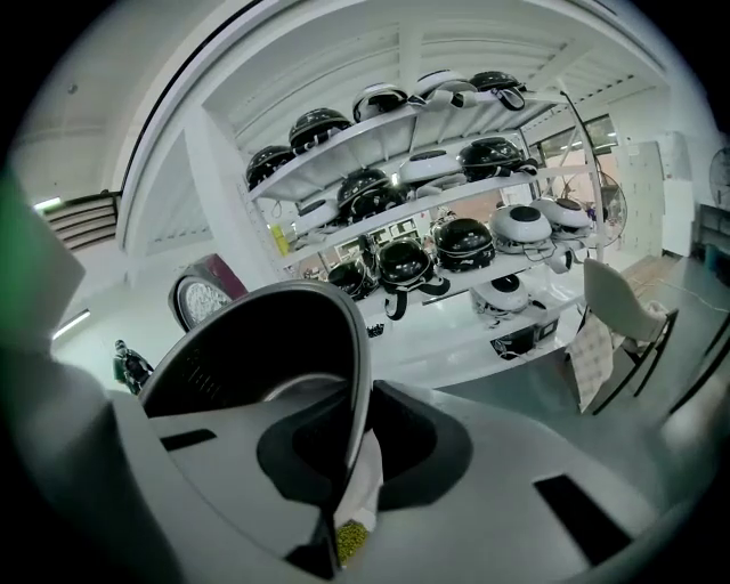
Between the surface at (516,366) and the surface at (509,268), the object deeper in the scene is the surface at (516,366).
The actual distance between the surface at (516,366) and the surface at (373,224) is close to 1467 mm.
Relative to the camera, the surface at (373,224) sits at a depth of 759 mm.
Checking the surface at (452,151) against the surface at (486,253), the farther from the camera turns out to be the surface at (452,151).
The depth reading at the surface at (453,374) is 1286 mm.
